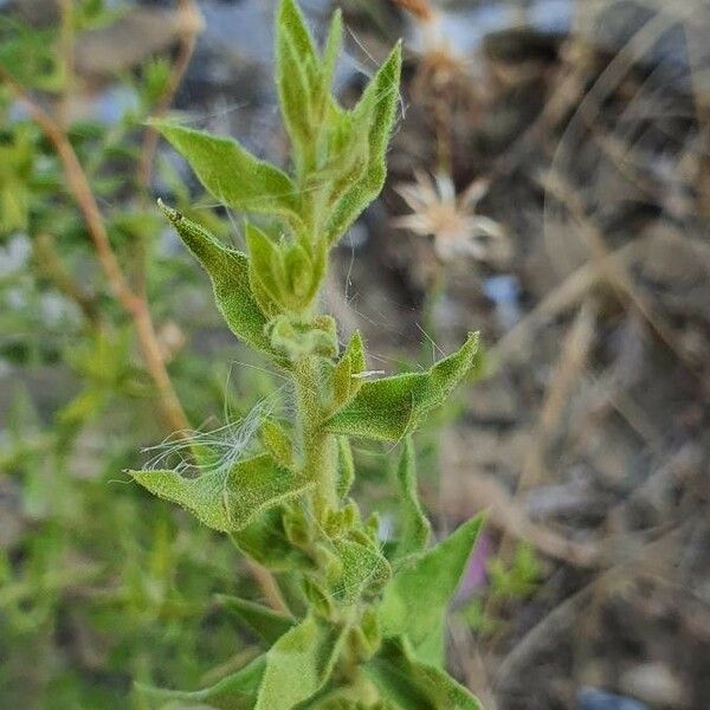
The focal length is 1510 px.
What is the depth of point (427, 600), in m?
0.173
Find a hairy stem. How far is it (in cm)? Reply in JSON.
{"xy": [315, 436], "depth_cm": 15.1}
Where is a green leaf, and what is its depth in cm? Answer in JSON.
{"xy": [378, 143], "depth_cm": 14.3}
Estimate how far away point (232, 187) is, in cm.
14.2
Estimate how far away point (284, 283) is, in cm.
14.2
